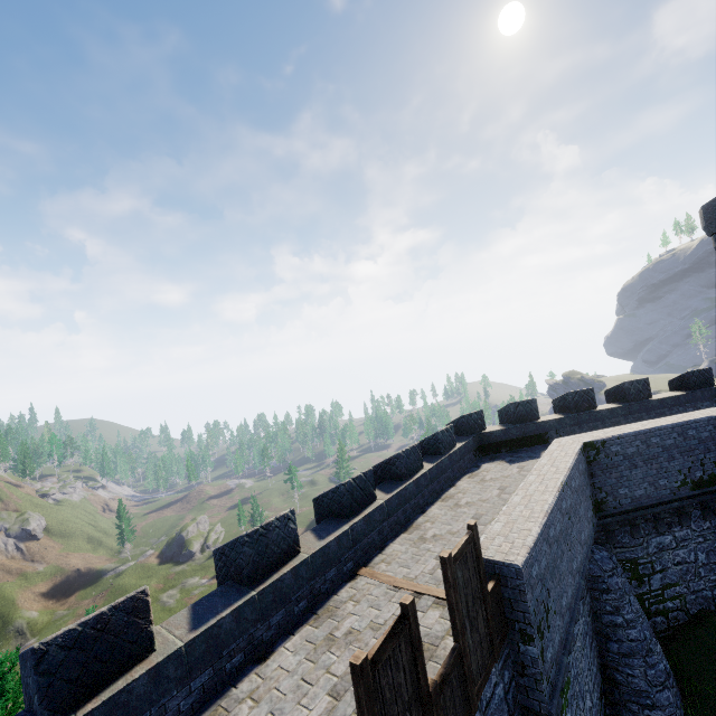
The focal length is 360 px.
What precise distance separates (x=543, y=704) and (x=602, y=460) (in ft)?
28.5

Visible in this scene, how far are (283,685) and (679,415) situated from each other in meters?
16.1

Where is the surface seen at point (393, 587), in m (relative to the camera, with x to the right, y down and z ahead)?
(0.76, 4.98, 7.75)

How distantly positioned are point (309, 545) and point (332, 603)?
1227 millimetres

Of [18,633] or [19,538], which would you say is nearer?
[18,633]

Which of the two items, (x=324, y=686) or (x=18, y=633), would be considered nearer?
(x=324, y=686)

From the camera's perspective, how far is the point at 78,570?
2758 inches

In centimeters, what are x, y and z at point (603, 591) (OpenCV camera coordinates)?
(806, 766, 1175)

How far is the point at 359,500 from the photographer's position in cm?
961

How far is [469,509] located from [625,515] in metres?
6.35

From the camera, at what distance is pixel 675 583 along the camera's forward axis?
13117 millimetres

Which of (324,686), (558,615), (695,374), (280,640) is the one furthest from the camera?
(695,374)

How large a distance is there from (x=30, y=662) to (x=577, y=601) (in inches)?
407

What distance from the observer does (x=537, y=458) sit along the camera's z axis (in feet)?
48.2

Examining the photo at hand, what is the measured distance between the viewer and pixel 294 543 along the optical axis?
771 cm

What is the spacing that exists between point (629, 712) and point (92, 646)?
15214mm

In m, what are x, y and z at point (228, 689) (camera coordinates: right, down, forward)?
(-2.09, 5.37, 5.80)

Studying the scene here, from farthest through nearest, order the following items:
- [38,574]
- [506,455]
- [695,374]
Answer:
1. [38,574]
2. [695,374]
3. [506,455]

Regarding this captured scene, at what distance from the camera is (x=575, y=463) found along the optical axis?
10.9 meters

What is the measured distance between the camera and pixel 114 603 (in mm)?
5172

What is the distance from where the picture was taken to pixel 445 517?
1067 cm

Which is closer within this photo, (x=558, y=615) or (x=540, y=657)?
(x=540, y=657)

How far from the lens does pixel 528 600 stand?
20.2 ft
